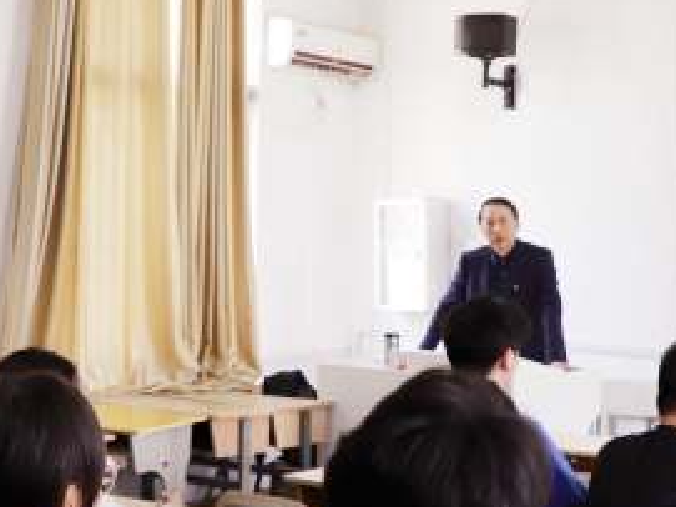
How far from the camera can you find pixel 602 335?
7.08 metres

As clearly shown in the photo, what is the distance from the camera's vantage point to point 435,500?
107cm

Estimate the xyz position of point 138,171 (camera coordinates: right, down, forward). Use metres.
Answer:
(-1.03, -0.43, 6.63)

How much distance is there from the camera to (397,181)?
805cm

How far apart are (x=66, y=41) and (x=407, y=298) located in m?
2.64

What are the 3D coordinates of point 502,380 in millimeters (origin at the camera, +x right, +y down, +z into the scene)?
(455, 351, 3455)

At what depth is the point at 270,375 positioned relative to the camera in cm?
698

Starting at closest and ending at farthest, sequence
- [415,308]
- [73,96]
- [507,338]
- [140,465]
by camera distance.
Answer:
1. [507,338]
2. [140,465]
3. [73,96]
4. [415,308]

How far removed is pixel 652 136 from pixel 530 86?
84 centimetres

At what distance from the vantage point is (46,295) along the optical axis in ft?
20.5

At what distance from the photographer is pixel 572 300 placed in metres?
7.21

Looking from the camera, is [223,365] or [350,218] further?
[350,218]

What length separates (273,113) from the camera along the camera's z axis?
24.9 ft

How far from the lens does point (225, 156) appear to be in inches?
276

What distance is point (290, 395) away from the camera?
6.67m

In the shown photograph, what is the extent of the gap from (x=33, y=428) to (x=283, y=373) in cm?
542

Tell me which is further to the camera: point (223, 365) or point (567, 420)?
point (223, 365)

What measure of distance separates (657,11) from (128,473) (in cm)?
384

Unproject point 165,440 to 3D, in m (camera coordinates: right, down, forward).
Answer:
(-0.72, 0.79, 5.38)

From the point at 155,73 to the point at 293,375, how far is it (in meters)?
1.75

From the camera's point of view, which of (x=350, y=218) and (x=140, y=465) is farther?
(x=350, y=218)

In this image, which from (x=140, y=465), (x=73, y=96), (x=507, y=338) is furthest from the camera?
(x=73, y=96)

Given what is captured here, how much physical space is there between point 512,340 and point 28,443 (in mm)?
1959
